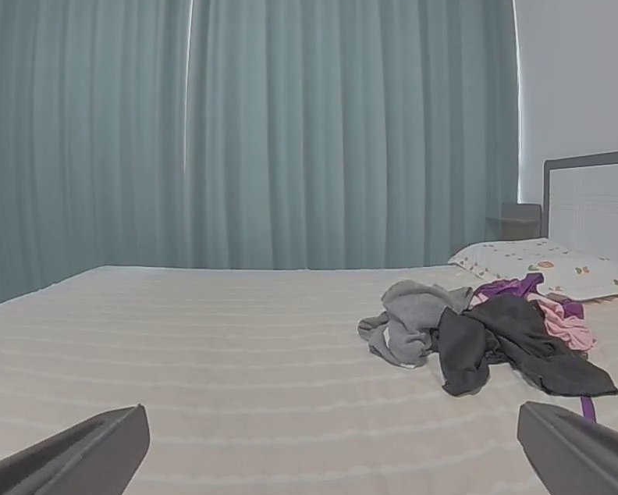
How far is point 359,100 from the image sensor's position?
6.191 feet

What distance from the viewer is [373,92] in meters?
1.88

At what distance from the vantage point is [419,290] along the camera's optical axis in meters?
0.82

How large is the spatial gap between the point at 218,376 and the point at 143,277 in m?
0.93

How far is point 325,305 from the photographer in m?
1.11

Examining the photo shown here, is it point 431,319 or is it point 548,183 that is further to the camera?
point 548,183

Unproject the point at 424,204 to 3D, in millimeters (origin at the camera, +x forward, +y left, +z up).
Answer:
(1965, -575, 215)

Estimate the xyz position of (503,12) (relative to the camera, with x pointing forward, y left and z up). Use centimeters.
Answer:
(178.8, -102.5, 123.5)

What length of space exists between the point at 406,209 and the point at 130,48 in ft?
5.41

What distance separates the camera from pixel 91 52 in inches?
73.76

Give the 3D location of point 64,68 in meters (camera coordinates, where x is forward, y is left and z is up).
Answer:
(1.890, 1.346, 0.947)

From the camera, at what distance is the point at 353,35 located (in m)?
1.83

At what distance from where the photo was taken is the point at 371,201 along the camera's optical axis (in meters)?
1.96

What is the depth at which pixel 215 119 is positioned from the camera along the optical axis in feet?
6.26

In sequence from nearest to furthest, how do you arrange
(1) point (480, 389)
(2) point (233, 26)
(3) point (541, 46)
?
(1) point (480, 389) < (3) point (541, 46) < (2) point (233, 26)

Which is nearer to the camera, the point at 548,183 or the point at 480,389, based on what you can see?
the point at 480,389

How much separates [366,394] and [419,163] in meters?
1.54

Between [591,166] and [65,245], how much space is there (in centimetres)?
252.5

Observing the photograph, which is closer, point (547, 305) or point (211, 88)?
point (547, 305)

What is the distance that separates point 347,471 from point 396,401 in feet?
0.59

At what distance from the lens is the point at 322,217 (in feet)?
6.50

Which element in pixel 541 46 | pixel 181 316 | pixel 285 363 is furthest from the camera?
pixel 541 46

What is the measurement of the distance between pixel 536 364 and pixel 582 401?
0.11 m
